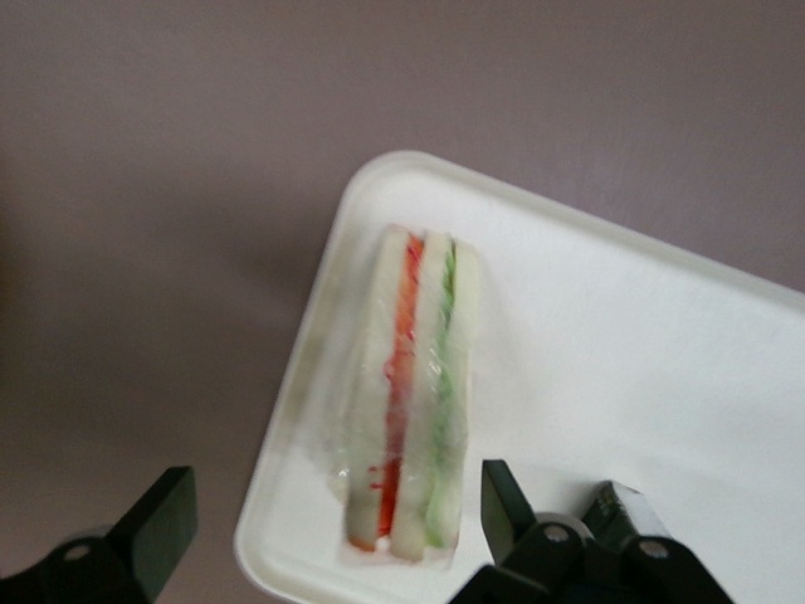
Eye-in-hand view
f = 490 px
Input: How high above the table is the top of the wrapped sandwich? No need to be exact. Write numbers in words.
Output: eight centimetres
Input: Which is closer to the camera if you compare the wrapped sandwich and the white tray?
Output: the wrapped sandwich
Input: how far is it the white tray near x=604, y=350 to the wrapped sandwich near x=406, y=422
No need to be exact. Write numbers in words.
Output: twelve centimetres
